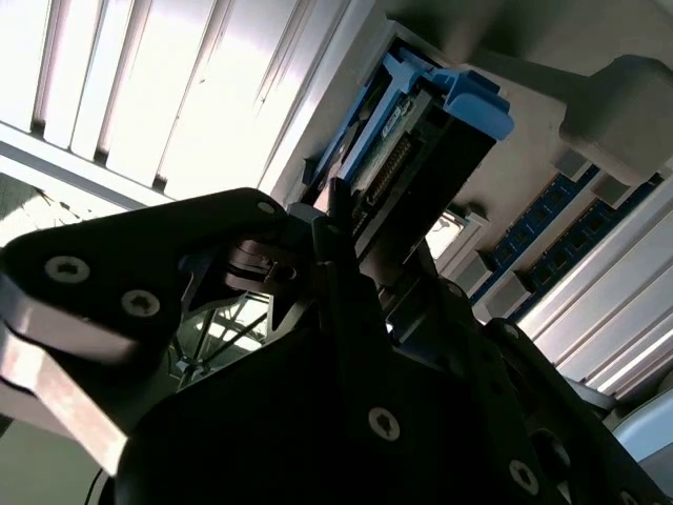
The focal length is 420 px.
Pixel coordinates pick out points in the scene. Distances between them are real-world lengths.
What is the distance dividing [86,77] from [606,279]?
390mm

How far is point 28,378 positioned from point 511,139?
266 millimetres

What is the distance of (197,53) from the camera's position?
240 millimetres

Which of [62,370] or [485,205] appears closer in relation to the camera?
[62,370]

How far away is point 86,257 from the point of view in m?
0.072

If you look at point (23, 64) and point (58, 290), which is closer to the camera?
point (58, 290)

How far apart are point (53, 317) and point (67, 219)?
1365mm

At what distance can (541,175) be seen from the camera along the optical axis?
0.890ft

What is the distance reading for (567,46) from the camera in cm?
23.3

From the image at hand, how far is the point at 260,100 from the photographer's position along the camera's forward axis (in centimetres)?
25.4

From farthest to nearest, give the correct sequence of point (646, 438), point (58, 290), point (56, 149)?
point (646, 438)
point (56, 149)
point (58, 290)

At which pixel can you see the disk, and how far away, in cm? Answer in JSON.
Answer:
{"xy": [426, 130], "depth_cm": 11.0}

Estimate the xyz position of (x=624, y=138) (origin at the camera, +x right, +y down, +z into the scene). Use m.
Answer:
(0.084, -0.032, 0.119)

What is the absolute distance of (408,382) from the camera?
0.273ft

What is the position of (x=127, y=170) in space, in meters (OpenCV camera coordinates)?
(-0.139, -0.053, 0.277)

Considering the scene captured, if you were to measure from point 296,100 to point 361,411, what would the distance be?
0.224 m

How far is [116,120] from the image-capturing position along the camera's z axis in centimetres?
26.0

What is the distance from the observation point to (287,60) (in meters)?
0.243
